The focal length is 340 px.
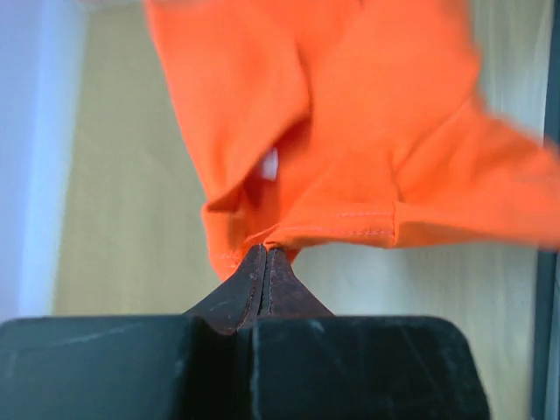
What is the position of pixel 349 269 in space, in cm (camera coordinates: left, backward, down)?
(-6.8, -34.5, 5.5)

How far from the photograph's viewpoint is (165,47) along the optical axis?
1.059 feet

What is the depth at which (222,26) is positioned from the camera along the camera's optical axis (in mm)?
312

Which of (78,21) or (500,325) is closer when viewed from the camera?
(500,325)

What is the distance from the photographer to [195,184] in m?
0.389

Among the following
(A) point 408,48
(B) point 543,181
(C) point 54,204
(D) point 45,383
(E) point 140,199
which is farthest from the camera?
(C) point 54,204

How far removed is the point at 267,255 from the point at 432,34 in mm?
267

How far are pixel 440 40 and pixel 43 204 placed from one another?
526 mm

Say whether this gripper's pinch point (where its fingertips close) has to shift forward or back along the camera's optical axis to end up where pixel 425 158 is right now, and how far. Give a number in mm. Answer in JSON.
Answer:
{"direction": "forward", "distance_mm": 114}

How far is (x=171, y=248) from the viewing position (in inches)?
16.05

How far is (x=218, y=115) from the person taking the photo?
29.9cm

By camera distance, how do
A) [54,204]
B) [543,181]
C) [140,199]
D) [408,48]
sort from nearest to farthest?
1. [543,181]
2. [408,48]
3. [140,199]
4. [54,204]

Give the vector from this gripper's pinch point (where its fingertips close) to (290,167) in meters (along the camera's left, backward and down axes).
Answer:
(-0.013, -0.140, -0.056)

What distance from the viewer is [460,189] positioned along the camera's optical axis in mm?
258

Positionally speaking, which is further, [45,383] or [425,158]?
[425,158]

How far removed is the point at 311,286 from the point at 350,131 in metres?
0.162

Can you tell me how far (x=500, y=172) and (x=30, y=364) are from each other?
0.301 metres

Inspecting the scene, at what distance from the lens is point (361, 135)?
0.925 ft

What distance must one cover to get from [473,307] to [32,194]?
57.2cm

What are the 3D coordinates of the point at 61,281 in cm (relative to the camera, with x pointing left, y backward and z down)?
(30.6, -47.0, 9.2)

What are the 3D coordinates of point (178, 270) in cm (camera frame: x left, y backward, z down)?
(12.2, -40.5, 6.6)

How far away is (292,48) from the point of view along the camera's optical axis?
0.299 meters

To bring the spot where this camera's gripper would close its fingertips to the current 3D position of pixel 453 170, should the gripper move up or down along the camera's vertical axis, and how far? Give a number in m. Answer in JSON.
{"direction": "up", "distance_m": 0.051}

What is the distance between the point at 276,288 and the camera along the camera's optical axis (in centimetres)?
9.4

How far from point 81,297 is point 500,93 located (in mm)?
538

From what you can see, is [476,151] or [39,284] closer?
[476,151]

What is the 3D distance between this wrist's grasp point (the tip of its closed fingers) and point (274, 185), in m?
0.145
